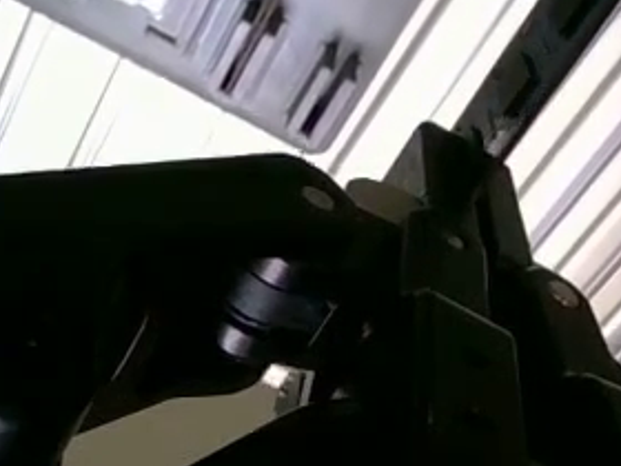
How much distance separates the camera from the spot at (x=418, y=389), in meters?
The distance from the camera to the spot at (x=418, y=389) is 0.082 meters.
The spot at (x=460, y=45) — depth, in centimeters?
From the lens, the spot at (x=460, y=45) is about 36.0 centimeters away.
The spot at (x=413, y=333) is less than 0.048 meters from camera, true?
no
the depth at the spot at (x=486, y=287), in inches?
Relative to the camera, the spot at (x=486, y=287) sits at a depth of 4.4 inches.
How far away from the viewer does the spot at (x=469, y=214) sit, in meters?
The depth of the spot at (x=469, y=214) is 0.130 meters.
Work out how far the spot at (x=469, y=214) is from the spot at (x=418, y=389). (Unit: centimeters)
The spot at (x=469, y=214) and the spot at (x=418, y=389) sit about 5.3 centimeters from each other.
